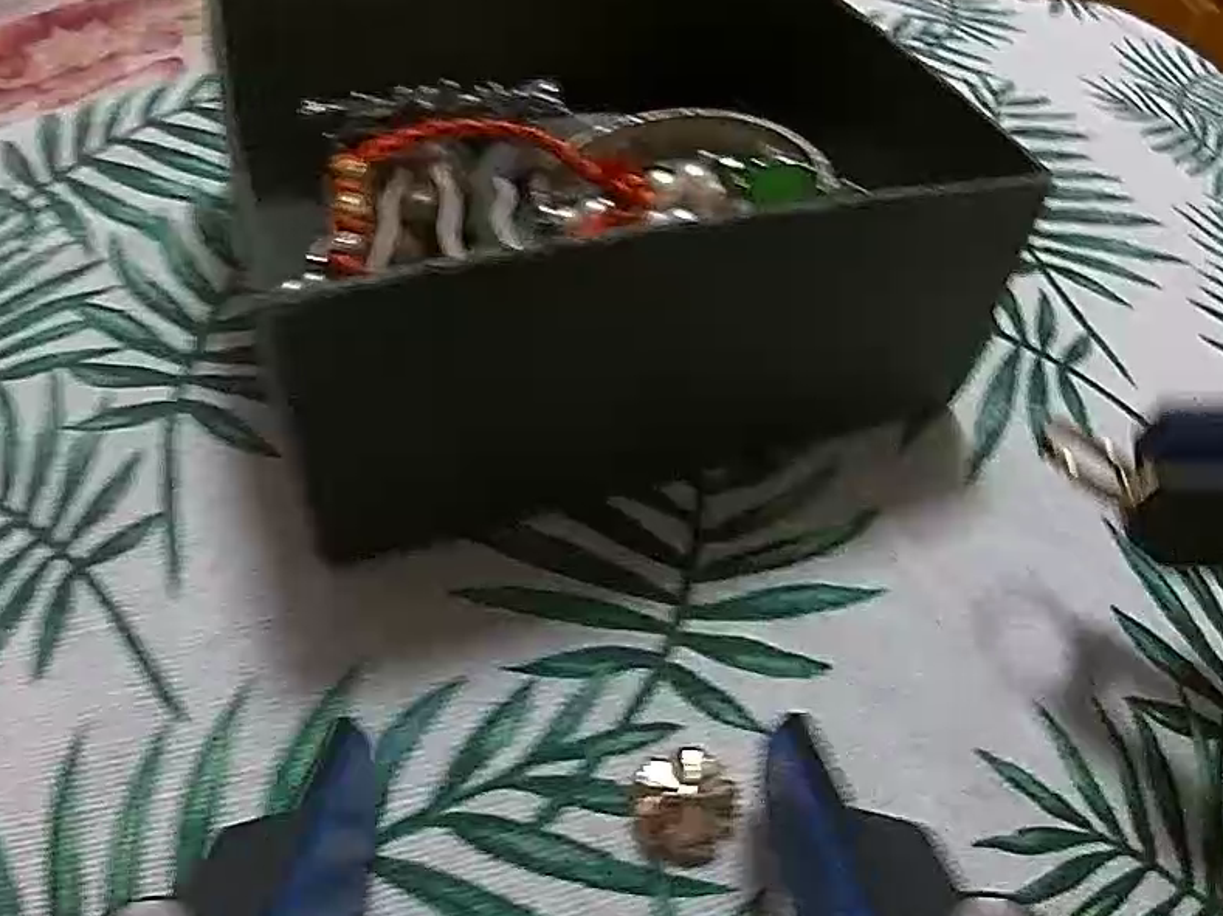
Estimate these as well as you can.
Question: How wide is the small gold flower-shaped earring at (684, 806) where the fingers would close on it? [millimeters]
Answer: 15 millimeters

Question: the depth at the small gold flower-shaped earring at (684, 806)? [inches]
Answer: 5 inches.

